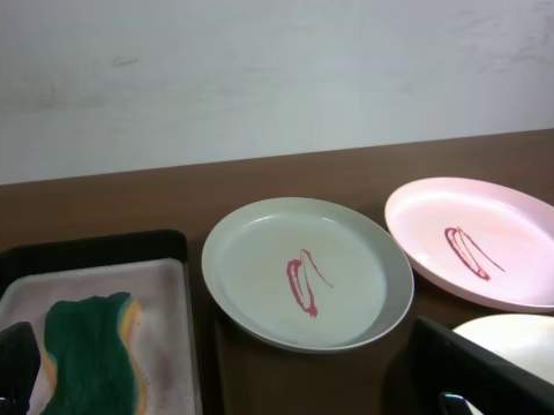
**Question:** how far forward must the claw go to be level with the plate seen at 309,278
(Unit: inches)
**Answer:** Approximately 8 in.

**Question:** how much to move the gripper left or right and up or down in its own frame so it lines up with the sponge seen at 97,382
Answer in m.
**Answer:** Move 0.08 m left and 0.14 m down.

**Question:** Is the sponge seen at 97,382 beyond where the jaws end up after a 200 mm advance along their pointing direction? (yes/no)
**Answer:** No.

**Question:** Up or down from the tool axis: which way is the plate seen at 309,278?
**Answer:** Shift down.

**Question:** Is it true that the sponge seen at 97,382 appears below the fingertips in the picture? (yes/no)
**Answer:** Yes.

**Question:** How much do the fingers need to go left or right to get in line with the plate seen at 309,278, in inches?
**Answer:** It comes to 3 in right.

